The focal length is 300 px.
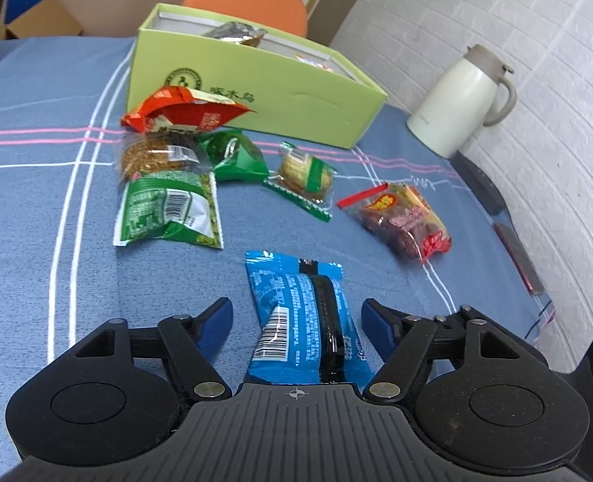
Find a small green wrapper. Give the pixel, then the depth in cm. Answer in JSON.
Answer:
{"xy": [234, 157], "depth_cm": 22.3}

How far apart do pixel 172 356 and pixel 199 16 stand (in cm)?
40.3

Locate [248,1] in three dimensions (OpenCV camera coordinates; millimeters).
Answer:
(-125, -604, 565)

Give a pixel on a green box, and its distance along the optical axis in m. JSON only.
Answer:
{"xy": [255, 90], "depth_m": 0.266}

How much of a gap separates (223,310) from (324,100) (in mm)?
259

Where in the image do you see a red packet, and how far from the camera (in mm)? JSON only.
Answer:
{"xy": [178, 110], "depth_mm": 179}

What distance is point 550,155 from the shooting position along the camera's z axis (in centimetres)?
42.2

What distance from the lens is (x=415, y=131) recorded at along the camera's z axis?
571 millimetres

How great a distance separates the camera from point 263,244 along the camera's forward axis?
21.7 centimetres

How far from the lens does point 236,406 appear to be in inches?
2.19

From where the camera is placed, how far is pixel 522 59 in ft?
1.408

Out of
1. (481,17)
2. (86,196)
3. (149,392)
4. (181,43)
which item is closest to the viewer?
(149,392)

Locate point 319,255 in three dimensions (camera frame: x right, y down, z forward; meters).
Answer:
(0.018, 0.011, 0.234)

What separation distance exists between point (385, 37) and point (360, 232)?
0.865 m

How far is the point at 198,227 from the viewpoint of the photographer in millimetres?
184

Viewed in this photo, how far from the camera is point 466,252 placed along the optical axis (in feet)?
1.157

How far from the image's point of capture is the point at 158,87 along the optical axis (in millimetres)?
226

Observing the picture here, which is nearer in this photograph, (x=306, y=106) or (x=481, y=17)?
(x=306, y=106)

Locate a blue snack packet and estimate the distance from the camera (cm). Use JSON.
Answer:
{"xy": [301, 315], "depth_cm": 16.3}

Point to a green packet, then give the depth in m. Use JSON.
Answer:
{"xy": [166, 211], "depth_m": 0.171}

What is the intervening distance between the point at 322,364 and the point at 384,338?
47mm

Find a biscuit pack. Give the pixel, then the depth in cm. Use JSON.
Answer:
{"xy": [302, 175], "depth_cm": 25.8}

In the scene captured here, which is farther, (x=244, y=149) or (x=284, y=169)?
(x=284, y=169)
